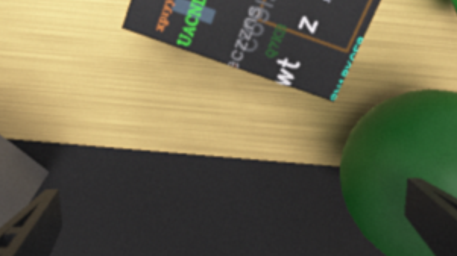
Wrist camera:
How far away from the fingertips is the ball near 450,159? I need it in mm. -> 69mm.
